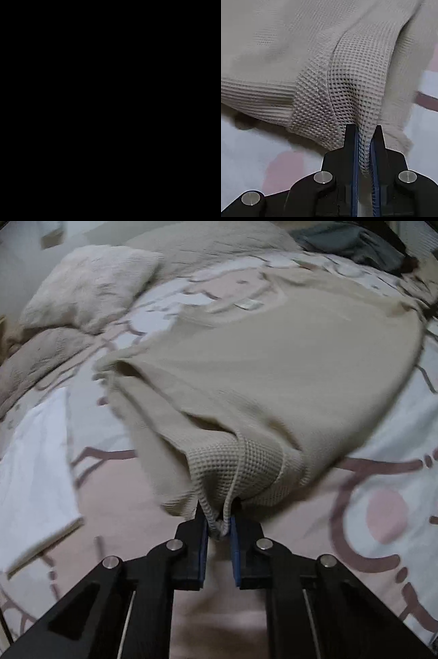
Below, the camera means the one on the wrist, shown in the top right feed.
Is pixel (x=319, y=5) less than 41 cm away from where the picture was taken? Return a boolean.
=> true
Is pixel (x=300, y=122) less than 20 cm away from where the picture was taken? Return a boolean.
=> true
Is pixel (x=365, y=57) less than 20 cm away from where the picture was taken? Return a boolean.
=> true
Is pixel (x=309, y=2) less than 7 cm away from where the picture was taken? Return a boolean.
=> false
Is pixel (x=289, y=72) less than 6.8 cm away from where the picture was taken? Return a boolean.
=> false
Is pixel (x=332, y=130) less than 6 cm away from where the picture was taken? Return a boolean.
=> false
